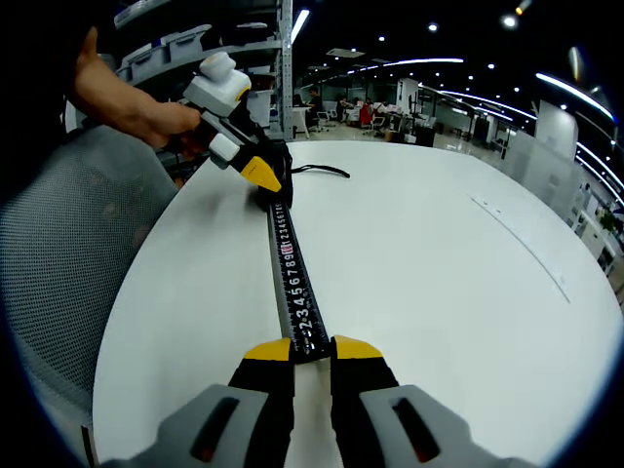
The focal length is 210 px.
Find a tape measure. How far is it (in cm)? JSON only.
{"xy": [302, 326], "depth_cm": 12.4}
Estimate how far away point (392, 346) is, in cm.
12.9
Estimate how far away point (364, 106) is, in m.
4.279
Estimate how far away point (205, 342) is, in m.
0.127
